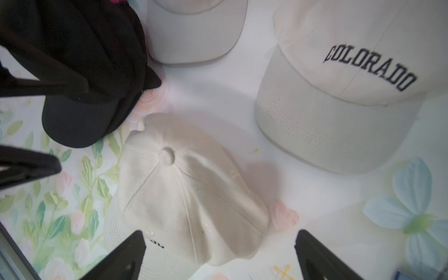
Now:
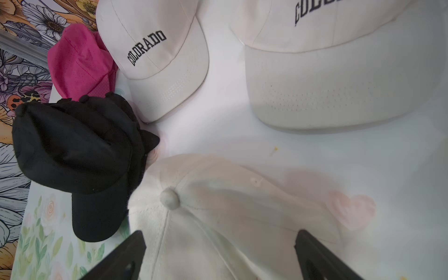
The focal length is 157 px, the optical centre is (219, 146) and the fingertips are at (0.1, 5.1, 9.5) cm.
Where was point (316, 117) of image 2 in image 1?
[297, 145]
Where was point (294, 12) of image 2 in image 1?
[329, 51]
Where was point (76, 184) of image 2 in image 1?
[62, 85]
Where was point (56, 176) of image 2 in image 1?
[44, 66]
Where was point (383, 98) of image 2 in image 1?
[344, 157]
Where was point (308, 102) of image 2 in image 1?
[297, 131]
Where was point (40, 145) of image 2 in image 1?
[35, 25]
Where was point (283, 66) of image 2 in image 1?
[296, 89]
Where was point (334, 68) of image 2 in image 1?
[329, 116]
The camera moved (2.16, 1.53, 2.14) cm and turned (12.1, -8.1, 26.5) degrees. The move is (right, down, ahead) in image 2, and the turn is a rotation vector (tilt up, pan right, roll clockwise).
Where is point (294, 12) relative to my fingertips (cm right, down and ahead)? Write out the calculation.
In image 1: (329, 51)
Lens distortion: small, but non-square pixels can throw off triangulation
Estimated depth ≈ 15.9 cm
Right of the camera ≈ 7.6 cm
Down from the camera ≈ -12.7 cm
From the fingertips = (right, down, depth) − fingertips = (7.6, -12.7, 15.9) − (0.1, 5.1, 9.5) = (7.5, -17.8, 6.4) cm
Is that point where the fingertips would close? no
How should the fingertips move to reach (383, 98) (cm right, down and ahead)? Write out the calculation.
In image 1: (344, 157)
Lens distortion: small, but non-square pixels can throw off triangulation
Estimated depth ≈ 14.3 cm
Right of the camera ≈ 15.0 cm
Down from the camera ≈ -4.1 cm
From the fingertips = (right, down, depth) − fingertips = (15.0, -4.1, 14.3) − (0.1, 5.1, 9.5) = (14.9, -9.2, 4.8) cm
Is that point where the fingertips would close? no
